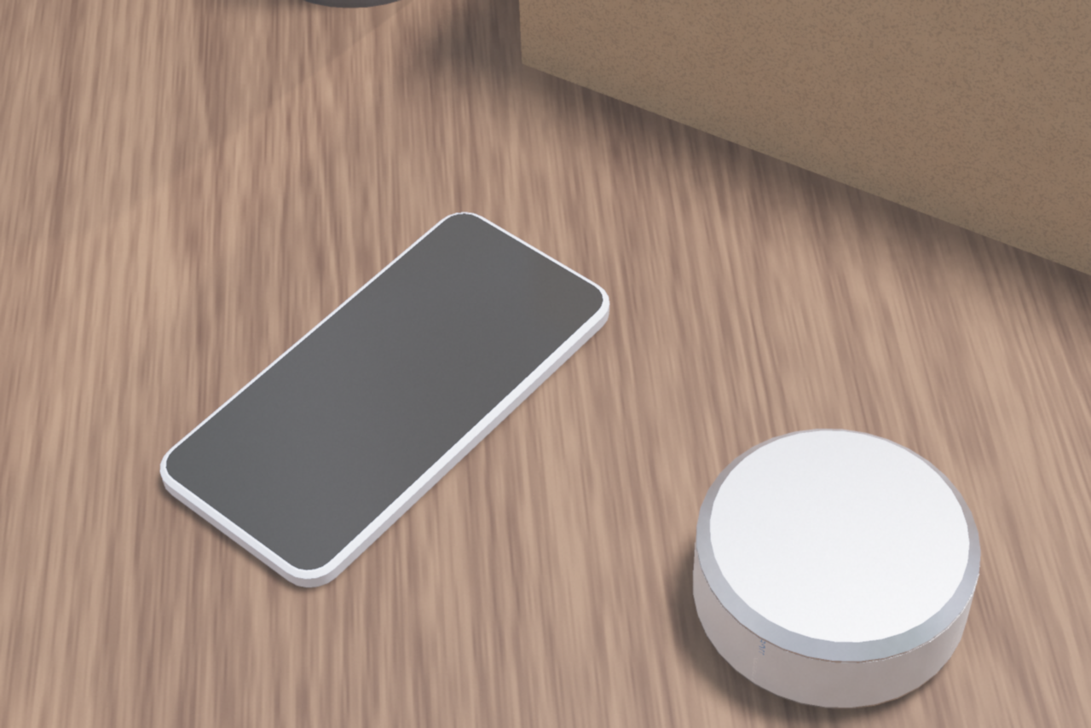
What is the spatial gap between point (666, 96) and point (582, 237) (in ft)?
0.24

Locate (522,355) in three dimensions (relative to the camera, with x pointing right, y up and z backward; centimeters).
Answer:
(-0.8, 0.3, -66.4)

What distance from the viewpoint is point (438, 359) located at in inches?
26.12

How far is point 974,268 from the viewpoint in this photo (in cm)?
69.6

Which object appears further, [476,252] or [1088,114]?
[476,252]

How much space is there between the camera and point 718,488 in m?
0.59

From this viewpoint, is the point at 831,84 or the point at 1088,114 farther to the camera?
the point at 831,84

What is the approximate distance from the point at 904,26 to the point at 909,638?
21.8 centimetres

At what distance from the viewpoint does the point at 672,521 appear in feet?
2.06

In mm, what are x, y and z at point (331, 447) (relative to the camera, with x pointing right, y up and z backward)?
(-70, -28, -640)

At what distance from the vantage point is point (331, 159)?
2.428ft

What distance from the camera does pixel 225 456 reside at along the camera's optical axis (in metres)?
0.64

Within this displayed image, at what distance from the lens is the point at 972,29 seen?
644 millimetres

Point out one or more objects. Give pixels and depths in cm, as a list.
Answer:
- phone [383,397]: 65.3 cm

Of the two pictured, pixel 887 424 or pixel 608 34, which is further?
pixel 608 34

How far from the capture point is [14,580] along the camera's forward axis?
61.9 cm

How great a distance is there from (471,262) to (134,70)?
18.1 cm

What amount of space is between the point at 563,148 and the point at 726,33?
0.259 ft
